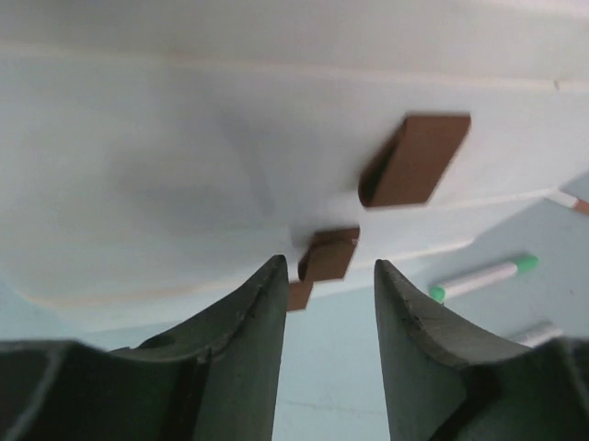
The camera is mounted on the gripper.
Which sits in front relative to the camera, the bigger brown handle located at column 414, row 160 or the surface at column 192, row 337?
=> It looks like the surface at column 192, row 337 is nearer.
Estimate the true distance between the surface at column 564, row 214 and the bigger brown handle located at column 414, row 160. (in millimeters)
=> Looks like 389 millimeters.
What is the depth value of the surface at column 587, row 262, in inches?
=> About 14.8 inches.
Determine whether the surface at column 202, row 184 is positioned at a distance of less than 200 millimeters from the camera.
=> yes
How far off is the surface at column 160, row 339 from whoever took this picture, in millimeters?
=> The depth is 82 millimeters.
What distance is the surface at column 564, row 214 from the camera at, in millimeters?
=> It's 395 millimeters away.
